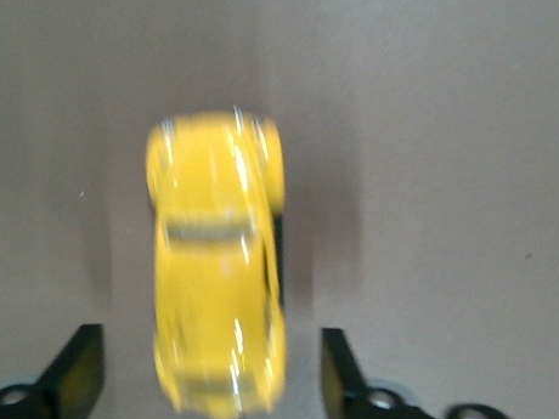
What's the z-distance of the yellow beetle car at (214, 165) from the camera, in centimetres?
roughly 13.0cm
